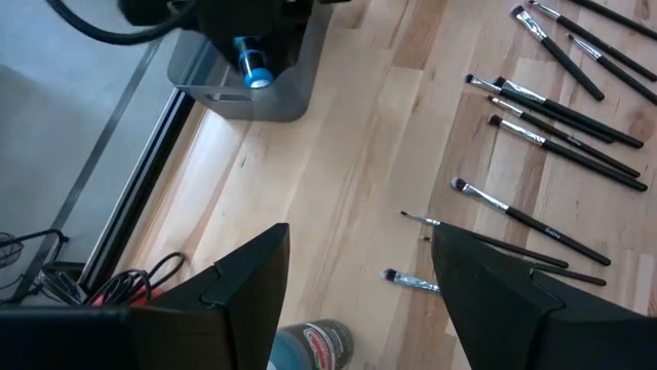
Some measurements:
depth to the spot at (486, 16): 36.5 cm
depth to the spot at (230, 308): 6.0 cm
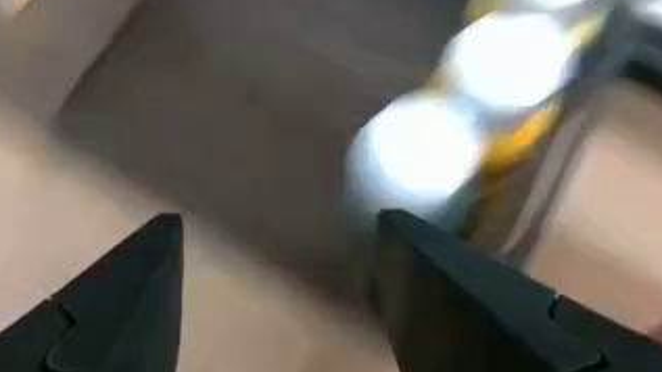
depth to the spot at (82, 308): 7.0 cm
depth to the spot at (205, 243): 26.6 cm
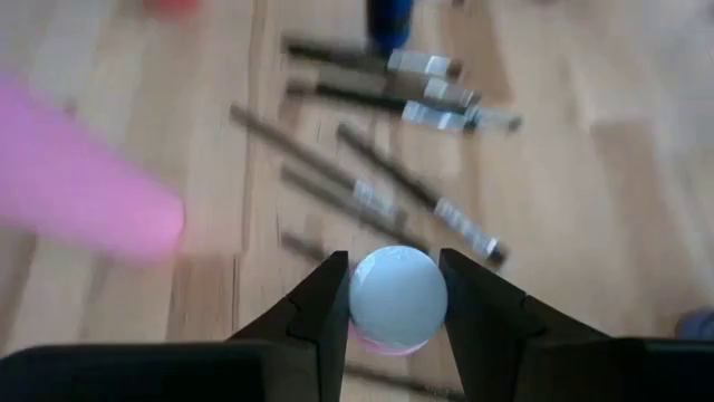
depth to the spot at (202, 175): 23.6 cm
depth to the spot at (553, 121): 23.9 cm
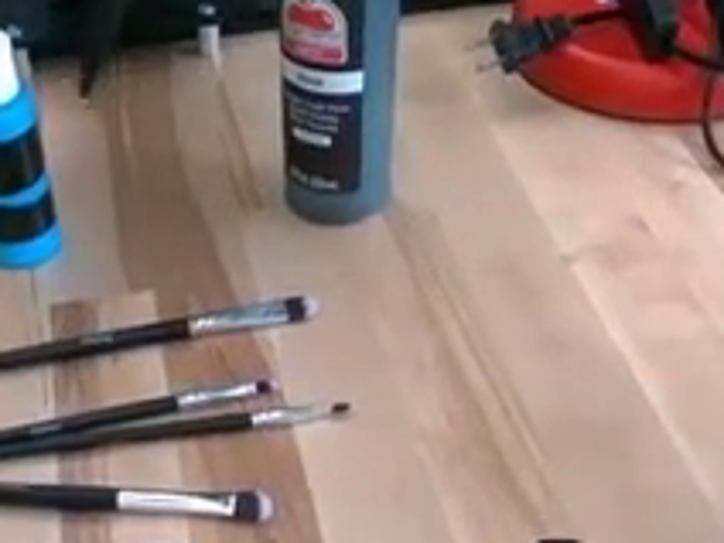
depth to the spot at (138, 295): 47.1 cm
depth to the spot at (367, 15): 45.2 cm
